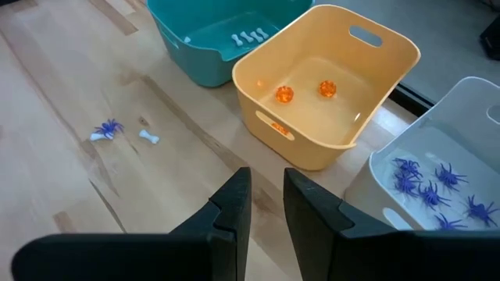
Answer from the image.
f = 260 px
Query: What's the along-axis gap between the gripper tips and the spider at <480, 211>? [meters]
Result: 0.128 meters ahead.
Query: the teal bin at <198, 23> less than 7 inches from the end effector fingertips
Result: nope
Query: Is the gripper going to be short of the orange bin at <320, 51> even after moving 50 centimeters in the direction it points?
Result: nope
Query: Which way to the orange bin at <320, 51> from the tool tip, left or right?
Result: My answer: right.
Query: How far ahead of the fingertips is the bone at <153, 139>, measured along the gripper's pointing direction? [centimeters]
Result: Around 18.6 centimeters to go.
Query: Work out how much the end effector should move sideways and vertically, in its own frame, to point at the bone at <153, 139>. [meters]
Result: The gripper should go 0.123 meters left and 0.050 meters down.
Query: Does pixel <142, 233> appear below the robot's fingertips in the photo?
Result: Yep.
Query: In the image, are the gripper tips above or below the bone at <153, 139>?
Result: The gripper tips appear below the bone at <153, 139> in the image.
